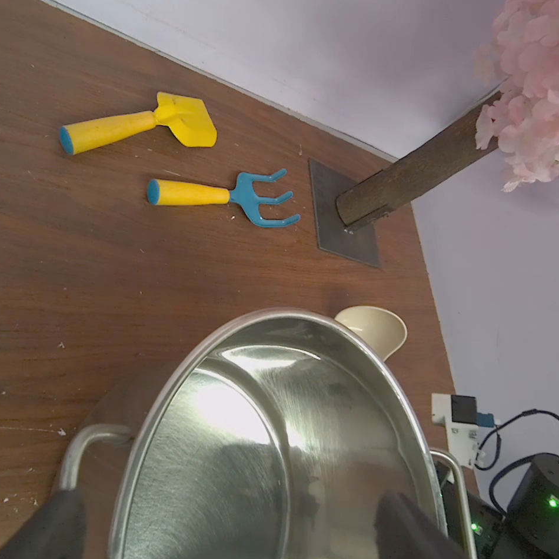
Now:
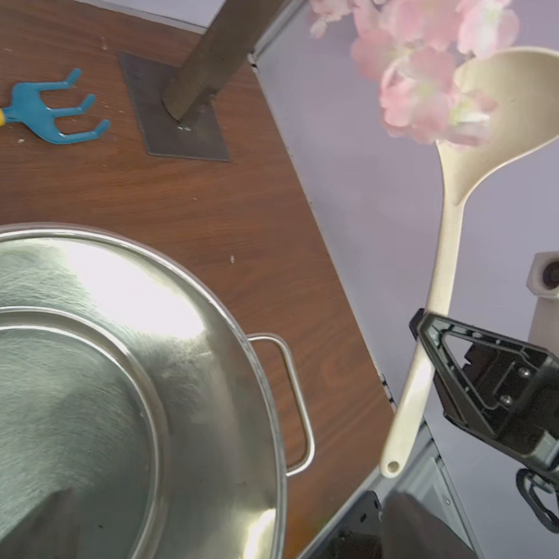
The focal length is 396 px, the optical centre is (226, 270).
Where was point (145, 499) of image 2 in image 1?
out of view
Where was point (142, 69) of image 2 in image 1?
[324, 174]
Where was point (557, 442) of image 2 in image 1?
moved
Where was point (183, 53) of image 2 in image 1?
[359, 168]
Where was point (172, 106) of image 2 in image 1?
[344, 212]
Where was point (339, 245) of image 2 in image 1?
[464, 374]
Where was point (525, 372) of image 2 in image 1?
moved
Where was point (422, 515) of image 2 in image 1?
on the gripper
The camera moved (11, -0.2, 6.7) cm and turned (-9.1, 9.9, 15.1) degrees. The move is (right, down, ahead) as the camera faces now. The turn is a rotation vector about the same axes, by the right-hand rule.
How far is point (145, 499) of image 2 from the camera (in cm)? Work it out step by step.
Same point in image 1: out of view, so can't triangulate
Depth ≈ 37.2 cm
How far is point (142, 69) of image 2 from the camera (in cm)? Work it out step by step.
Same point in image 1: (324, 174)
Lens distortion: small, but non-square pixels can throw off triangulation
Depth ≈ 55.2 cm
